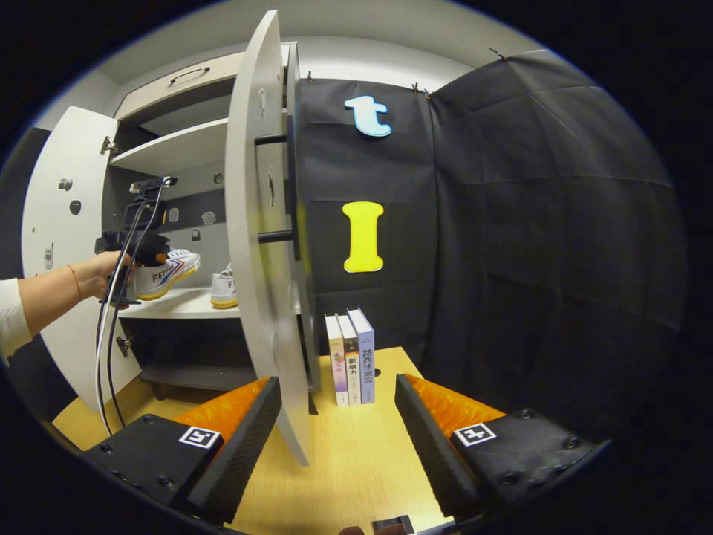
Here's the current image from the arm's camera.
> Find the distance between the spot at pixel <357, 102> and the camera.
About 86.8cm from the camera.
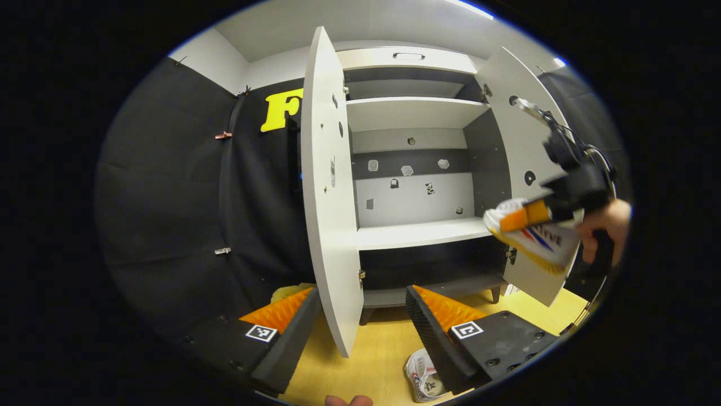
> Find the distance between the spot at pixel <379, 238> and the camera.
About 48.0cm from the camera.
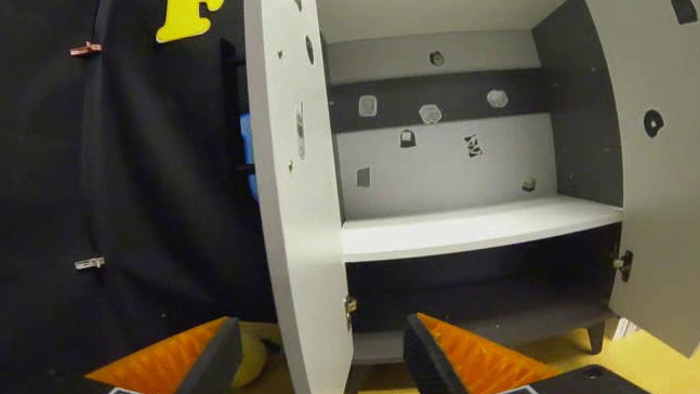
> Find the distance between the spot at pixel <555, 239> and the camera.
About 71.3cm from the camera.
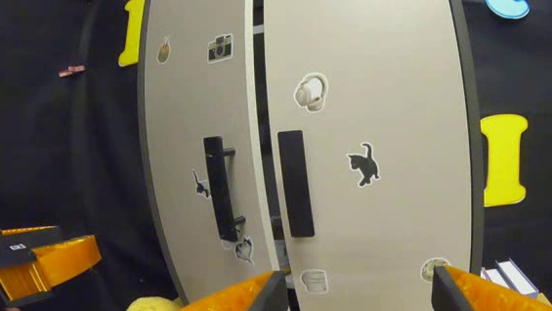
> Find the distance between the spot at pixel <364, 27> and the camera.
About 37.3cm from the camera.
